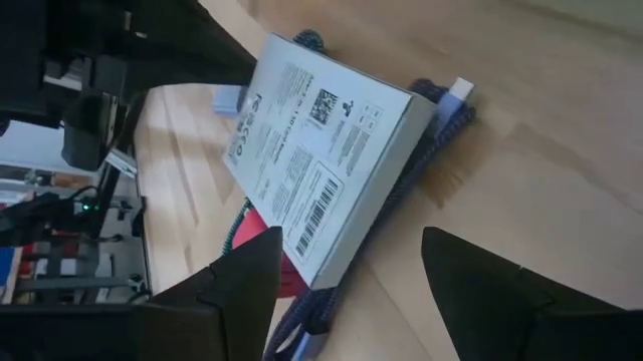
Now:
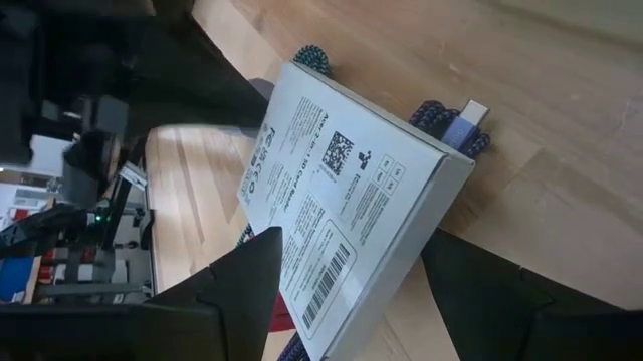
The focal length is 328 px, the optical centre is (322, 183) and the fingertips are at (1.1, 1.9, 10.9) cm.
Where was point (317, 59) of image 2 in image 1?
[314, 42]
